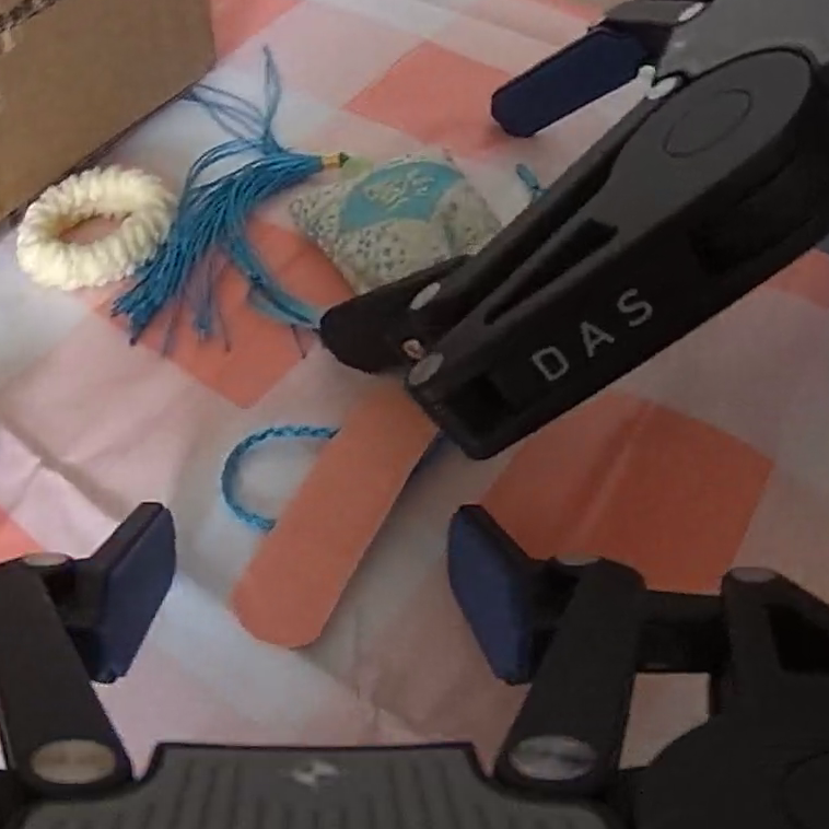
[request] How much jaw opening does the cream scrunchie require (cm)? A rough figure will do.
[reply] 5
